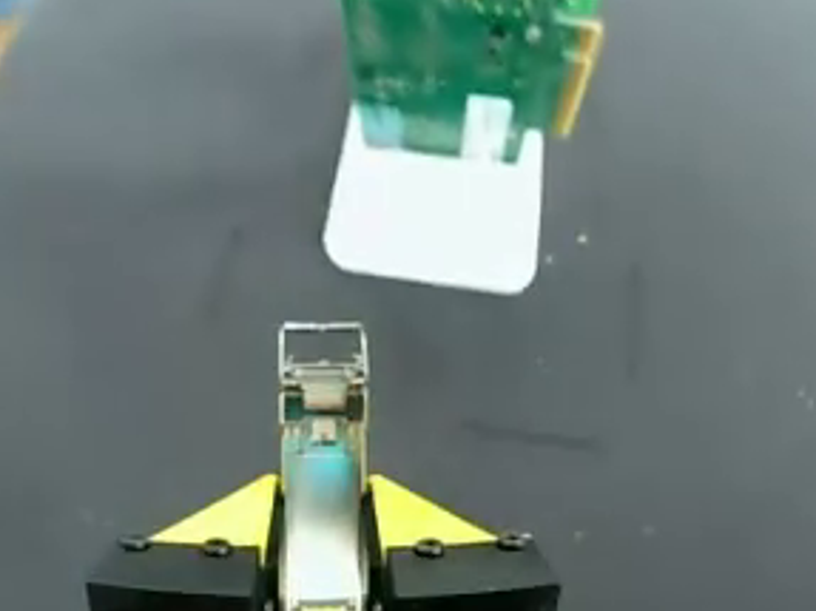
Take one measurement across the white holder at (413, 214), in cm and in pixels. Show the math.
Actual span: about 8.3 cm
Edges: (332, 189), (538, 215)
Span in the image = sqrt((538 - 332)^2 + (215 - 189)^2) = 208 px
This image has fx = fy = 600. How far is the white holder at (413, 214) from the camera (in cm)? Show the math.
Distance from the camera = focal length * actual span / span in the image = 600 * 8.3 / 208 = 23.9 cm
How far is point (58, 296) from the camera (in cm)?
24.5
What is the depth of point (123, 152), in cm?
27.0
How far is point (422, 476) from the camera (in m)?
0.200
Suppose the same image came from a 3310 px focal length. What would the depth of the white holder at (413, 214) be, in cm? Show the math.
Distance from the camera = focal length * actual span / span in the image = 3310 * 8.3 / 208 = 132.1 cm
